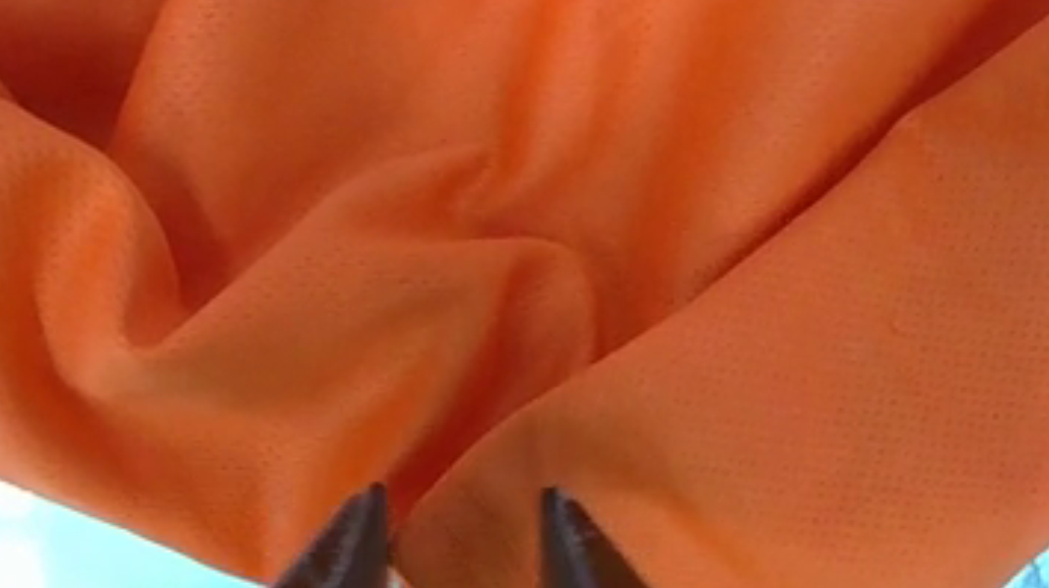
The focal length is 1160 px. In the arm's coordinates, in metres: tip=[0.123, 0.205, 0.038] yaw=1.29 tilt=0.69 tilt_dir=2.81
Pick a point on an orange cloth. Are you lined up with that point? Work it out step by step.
Orange cloth: at (754, 98)
Where the gripper would land if it went straight down: (459, 519)
Gap right in the image ≈ 0.043 m
Gap up in the image ≈ 0.054 m
Image right, in the arm's axes = (cos(yaw), sin(yaw)) = (cos(1.29), sin(1.29)) = (0.277, 0.961)
Image up, in the arm's axes = (-sin(yaw), cos(yaw)) = (-0.961, 0.277)
Move = gap right * image right + gap up * image up = 0.043 * (0.277, 0.961) + 0.054 * (-0.961, 0.277) = (-0.040, 0.056) m
New position = tip + move = (0.123, 0.205) + (-0.040, 0.056) = (0.083, 0.261) m
Distance to move = sqrt((-0.040)^2 + 0.056^2) = 0.069 m
Lined up (within 0.02 m)? 0.069 >= 0.02, so no
